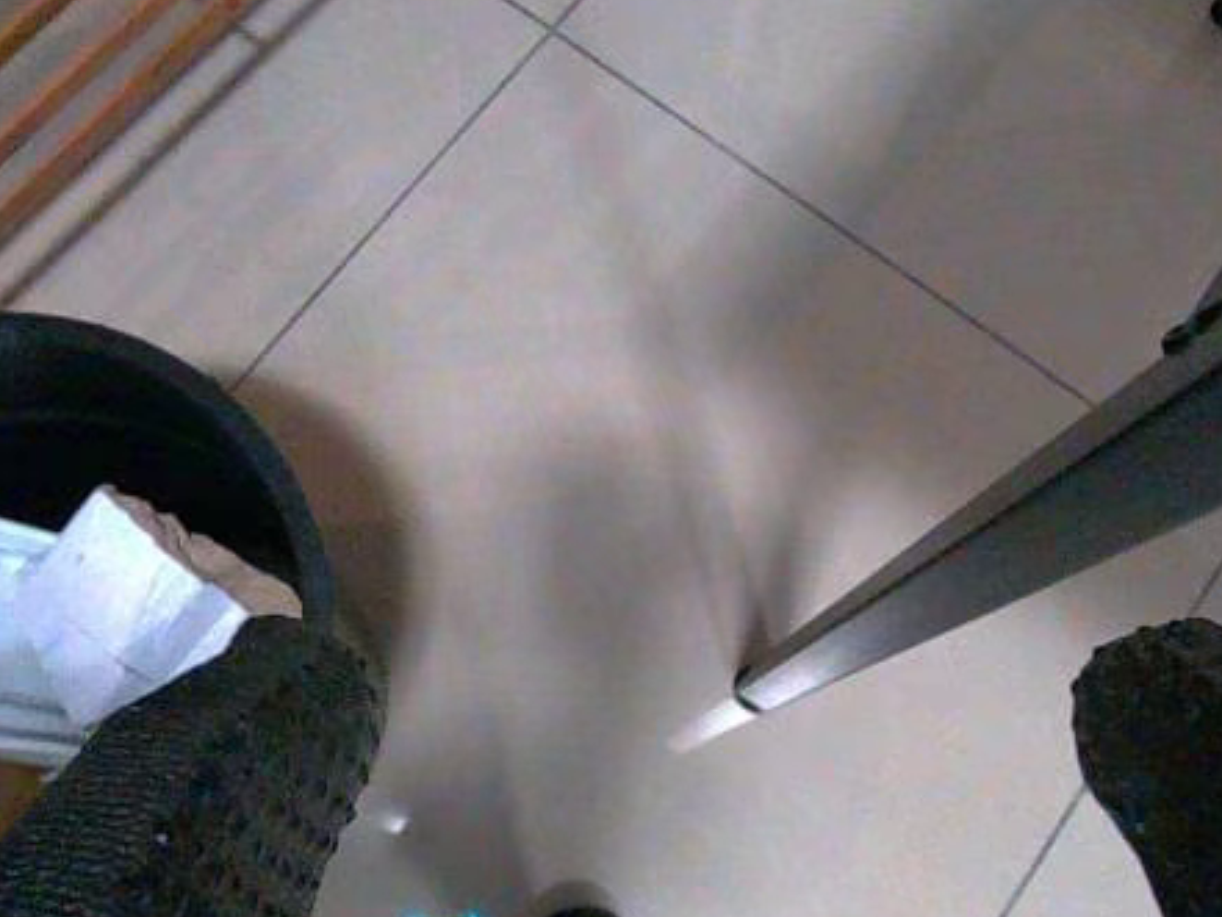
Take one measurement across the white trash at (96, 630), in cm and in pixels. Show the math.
Real size ≈ 8.7 cm
Edge pixels: (45, 681), (174, 555)
Apparent size = √((174 - 45)² + (681 - 555)²) = 180 px
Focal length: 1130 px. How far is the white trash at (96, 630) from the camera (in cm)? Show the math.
Distance = focal length · real size / apparent size = 1130 · 8.7 / 180 = 54.6 cm
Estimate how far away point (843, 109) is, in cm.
76.3
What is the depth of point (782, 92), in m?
0.76
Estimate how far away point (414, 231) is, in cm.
73.0
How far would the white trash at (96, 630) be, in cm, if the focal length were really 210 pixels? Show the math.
Distance = focal length · real size / apparent size = 210 · 8.7 / 180 = 10.1 cm
